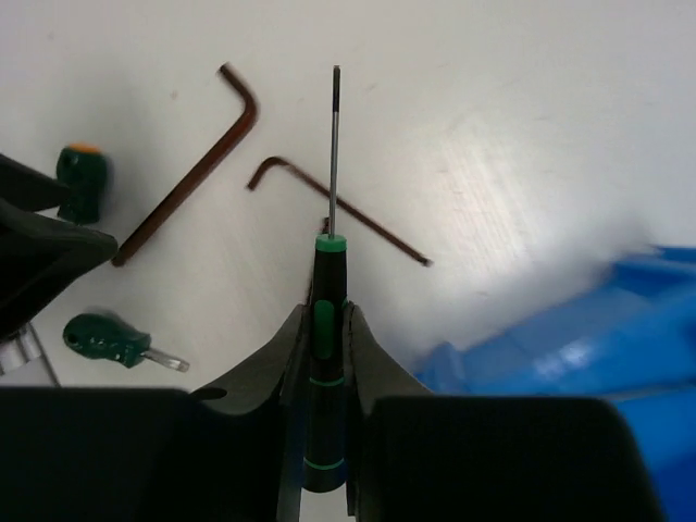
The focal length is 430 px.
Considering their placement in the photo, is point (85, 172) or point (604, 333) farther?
point (85, 172)

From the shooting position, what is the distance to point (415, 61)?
0.30 m

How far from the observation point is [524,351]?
0.22m

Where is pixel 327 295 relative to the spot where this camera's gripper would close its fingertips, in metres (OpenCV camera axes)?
(0.000, -0.008, -0.011)

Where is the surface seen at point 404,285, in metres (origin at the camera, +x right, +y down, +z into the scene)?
(0.040, 0.013, 0.308)

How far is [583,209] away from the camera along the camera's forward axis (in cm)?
28.4

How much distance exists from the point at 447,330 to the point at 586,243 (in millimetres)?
111

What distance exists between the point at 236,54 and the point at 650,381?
0.37m

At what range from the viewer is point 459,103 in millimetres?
293

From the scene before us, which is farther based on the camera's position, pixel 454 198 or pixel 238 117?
pixel 238 117

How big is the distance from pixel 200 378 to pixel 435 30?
314 millimetres

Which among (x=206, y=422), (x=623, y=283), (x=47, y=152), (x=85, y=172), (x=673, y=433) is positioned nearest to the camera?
(x=206, y=422)

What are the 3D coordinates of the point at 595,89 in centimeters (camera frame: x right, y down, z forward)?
(16.3, -11.7, 27.8)

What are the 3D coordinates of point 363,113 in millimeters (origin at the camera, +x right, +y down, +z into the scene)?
(11, -110, 305)

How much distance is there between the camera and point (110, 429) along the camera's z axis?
0.104ft

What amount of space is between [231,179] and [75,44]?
17.4 centimetres

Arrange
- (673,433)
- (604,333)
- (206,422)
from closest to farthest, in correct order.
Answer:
(206,422) → (604,333) → (673,433)

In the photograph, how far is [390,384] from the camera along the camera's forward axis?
8.2 centimetres

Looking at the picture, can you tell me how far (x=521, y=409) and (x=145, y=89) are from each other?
0.38m

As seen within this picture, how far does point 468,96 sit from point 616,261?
15.0 cm

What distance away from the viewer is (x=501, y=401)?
34 millimetres

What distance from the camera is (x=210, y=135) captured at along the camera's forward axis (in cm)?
32.5

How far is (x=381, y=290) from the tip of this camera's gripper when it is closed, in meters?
0.17

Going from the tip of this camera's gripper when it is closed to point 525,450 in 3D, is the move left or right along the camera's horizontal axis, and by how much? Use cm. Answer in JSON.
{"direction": "right", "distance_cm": 1.9}

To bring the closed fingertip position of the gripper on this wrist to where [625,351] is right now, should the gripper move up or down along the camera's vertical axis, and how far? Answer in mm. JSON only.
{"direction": "down", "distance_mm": 40}

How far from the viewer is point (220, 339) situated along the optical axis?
336 millimetres

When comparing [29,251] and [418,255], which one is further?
[418,255]
